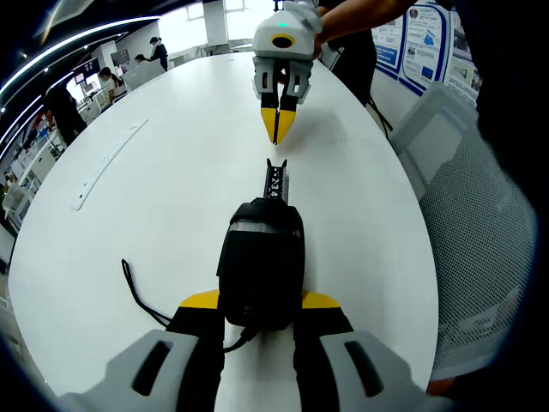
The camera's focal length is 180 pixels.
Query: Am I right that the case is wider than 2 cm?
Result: yep
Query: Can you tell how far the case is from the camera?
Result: 9 cm
